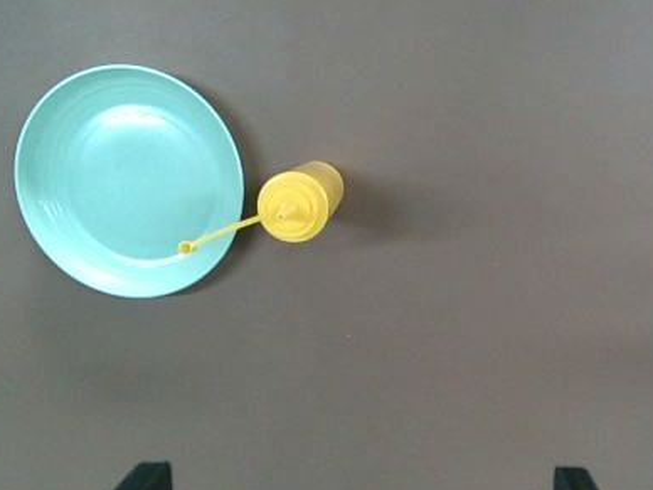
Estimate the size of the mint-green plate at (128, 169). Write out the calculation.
Real size ≈ 19.7 cm
Edge pixels: (129, 66), (129, 295)
Apparent size = 295 − 66 = 229 px
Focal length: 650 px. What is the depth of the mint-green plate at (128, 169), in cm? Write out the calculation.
Distance = focal length × real size / apparent size = 650 × 19.7 / 229 = 55.9 cm
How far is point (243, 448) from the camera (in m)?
0.625
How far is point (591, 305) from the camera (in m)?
0.588
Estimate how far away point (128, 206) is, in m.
0.577
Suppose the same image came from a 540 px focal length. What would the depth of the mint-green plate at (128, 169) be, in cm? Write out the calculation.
Distance = focal length × real size / apparent size = 540 × 19.7 / 229 = 46.5 cm
